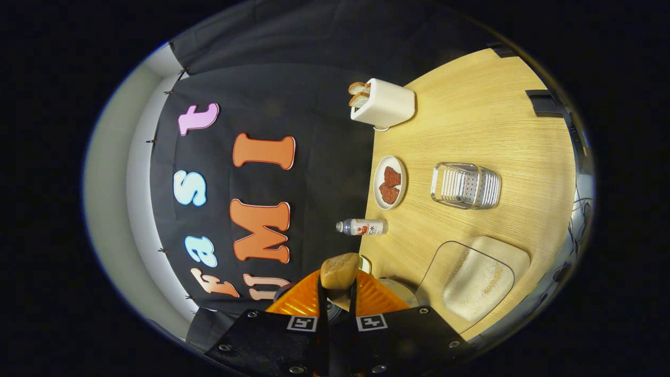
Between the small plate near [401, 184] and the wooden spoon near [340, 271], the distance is 44.4 cm.
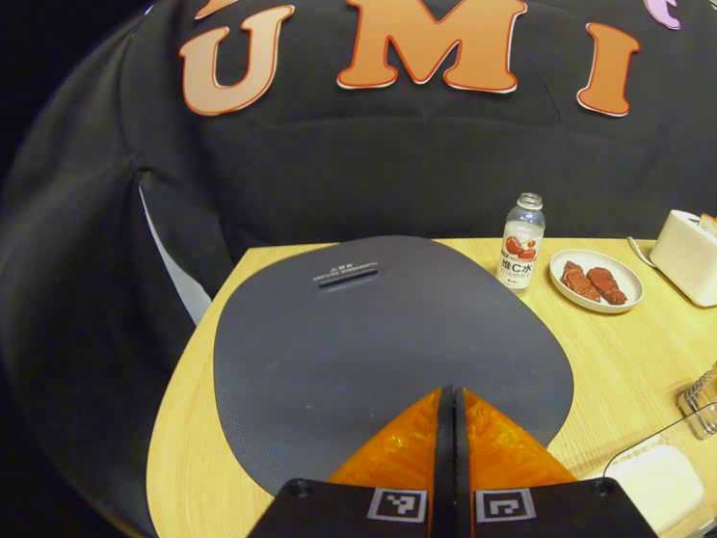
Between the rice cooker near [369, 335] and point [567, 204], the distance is 65.7 cm.
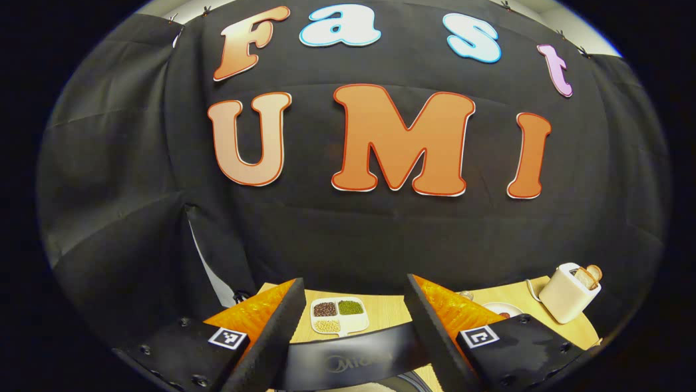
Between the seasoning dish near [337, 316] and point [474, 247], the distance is 46.1 cm.
